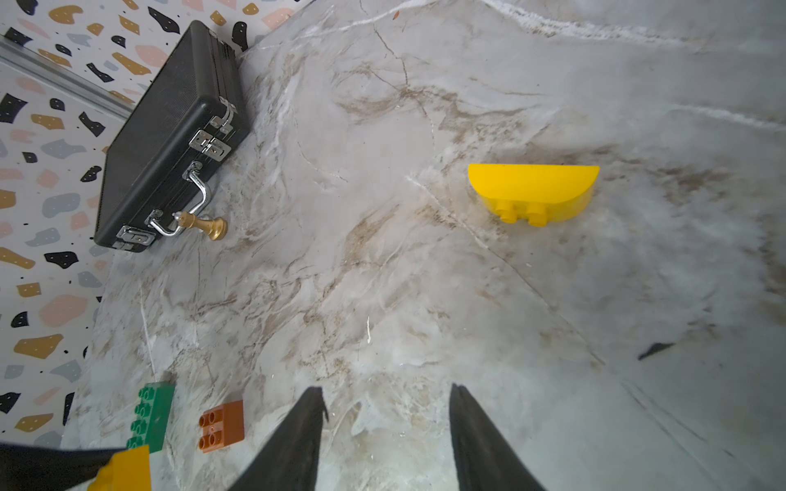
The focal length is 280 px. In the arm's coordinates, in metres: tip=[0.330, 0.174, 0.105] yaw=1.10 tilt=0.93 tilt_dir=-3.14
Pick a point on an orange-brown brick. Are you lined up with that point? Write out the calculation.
Orange-brown brick: at (222, 432)
Where the gripper would land if lowered straight down: (466, 377)
Gap right in the picture ≈ -0.213 m
Gap up in the picture ≈ -0.051 m
Picture right, in the arm's axes = (cos(yaw), sin(yaw)) = (cos(1.10), sin(1.10)) = (0.454, 0.891)
Picture up, in the arm's axes = (-sin(yaw), cos(yaw)) = (-0.891, 0.454)
Move = gap right × picture right + gap up × picture up = -0.213 × (0.454, 0.891) + (-0.051) × (-0.891, 0.454) = (-0.051, -0.213) m
Target = tip + move = (0.330, 0.174) + (-0.051, -0.213) = (0.279, -0.039) m
Length of the move = √((-0.051)² + (-0.213)²) = 0.219 m
Lined up (within 0.02 m)? 0.219 ≥ 0.02, so no
